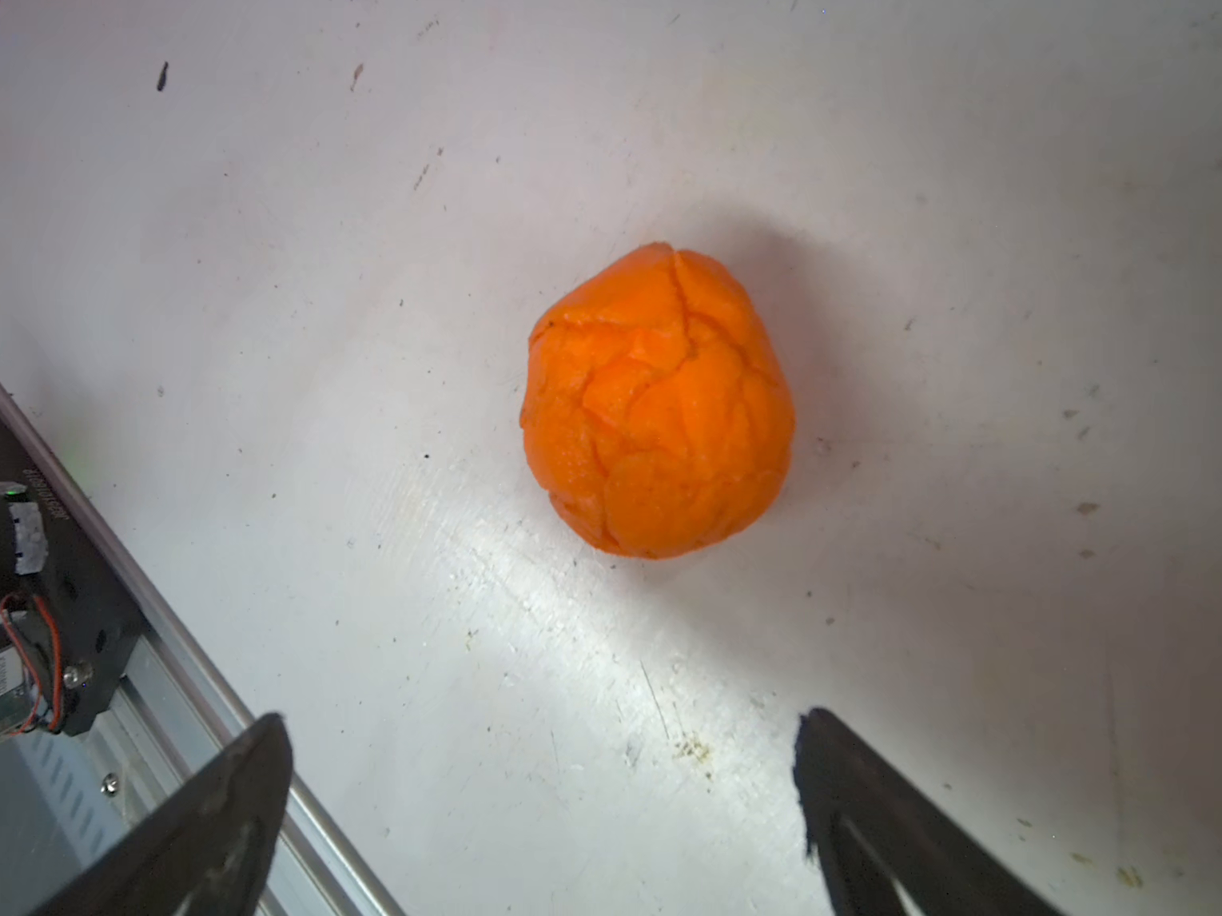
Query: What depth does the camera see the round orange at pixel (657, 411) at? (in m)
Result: Approximately 0.111 meters
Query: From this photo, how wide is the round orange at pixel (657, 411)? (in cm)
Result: Approximately 5.9 centimeters
